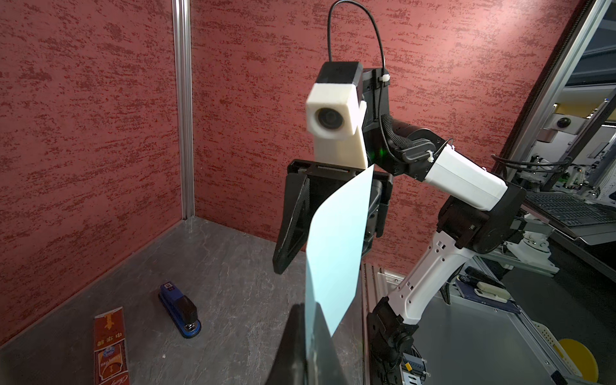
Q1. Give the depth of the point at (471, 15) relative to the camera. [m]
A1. 0.545 m

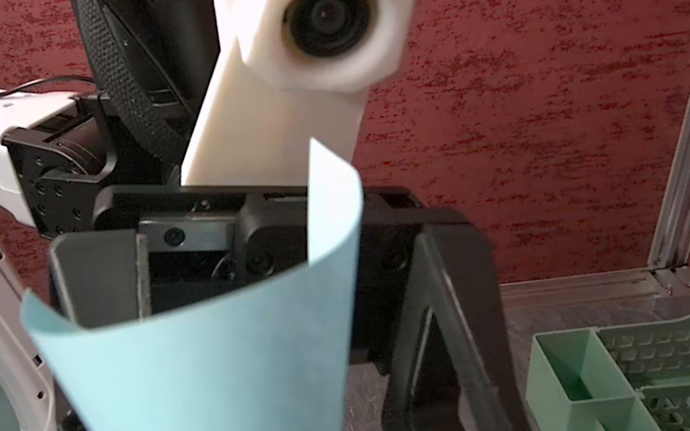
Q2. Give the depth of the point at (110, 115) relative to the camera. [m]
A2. 0.242 m

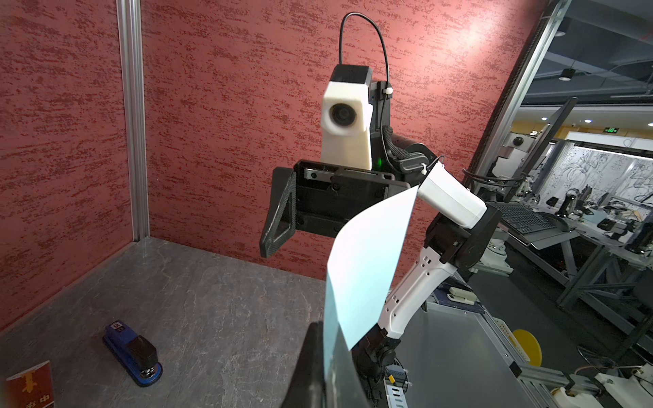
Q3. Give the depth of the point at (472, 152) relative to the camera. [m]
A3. 0.701 m

